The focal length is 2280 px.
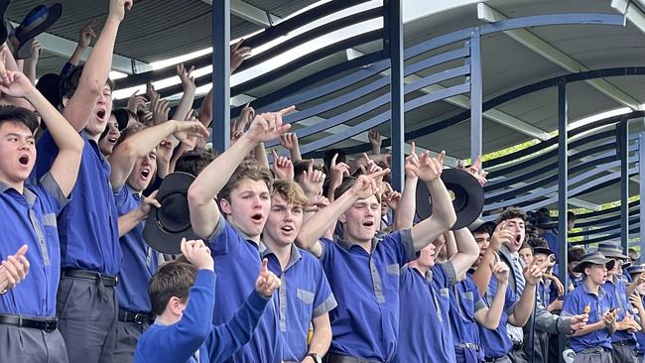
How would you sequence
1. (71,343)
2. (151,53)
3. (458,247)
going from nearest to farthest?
1. (71,343)
2. (458,247)
3. (151,53)

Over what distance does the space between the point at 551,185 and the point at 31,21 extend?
954 inches

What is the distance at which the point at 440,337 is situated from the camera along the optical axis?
1497cm

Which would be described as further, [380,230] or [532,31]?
[532,31]

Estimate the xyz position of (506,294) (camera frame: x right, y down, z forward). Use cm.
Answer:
(154, 95, 1909)

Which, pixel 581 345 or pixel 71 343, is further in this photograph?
pixel 581 345

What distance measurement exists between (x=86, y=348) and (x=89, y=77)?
1300 millimetres

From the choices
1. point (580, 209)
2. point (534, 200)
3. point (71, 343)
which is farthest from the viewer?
point (580, 209)

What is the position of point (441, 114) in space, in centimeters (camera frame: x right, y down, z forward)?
(149, -84, 2862)

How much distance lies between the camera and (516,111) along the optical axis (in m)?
30.5

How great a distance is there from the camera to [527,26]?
2183 cm

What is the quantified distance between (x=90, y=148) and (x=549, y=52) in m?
14.4

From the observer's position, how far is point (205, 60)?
1950cm

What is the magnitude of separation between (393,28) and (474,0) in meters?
2.81

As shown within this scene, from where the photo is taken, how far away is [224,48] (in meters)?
13.3

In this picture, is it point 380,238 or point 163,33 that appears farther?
point 163,33

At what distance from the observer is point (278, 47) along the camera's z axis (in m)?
19.4

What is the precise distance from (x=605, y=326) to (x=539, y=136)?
9720 mm

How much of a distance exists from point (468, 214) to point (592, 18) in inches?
273

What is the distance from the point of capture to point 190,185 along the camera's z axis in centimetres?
1115

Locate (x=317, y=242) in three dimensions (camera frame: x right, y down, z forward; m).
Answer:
(-0.03, 0.36, 13.57)

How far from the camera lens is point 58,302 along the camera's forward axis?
35.5ft

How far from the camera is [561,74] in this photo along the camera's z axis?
27.5 meters
